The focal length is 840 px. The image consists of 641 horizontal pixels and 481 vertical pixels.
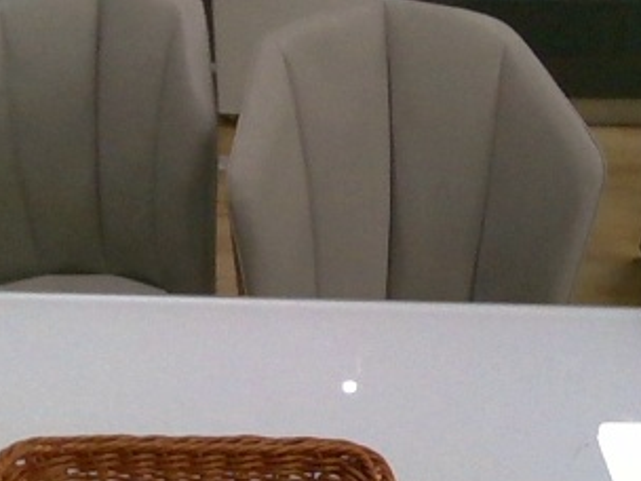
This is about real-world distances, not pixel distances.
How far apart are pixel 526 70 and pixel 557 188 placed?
14.6 centimetres

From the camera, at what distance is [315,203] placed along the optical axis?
3.436 ft

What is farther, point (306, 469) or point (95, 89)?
point (95, 89)

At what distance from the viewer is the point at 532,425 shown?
66.6cm

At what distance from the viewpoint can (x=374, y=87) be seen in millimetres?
1036

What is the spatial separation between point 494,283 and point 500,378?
1.198ft

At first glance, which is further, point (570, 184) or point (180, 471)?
point (570, 184)

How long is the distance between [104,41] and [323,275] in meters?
0.43

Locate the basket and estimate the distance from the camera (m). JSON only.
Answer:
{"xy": [180, 456], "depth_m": 0.506}

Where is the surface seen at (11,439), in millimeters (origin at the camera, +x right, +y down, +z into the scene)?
(-232, 149, 610)

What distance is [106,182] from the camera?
120.9 cm

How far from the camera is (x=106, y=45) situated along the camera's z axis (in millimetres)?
1158

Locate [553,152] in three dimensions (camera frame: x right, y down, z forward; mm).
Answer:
(270, -99, 1004)

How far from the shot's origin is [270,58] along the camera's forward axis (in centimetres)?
101.0

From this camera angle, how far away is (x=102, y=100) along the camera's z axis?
117.2 centimetres

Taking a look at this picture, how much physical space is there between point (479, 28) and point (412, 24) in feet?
0.26

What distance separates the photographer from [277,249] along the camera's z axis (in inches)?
39.72
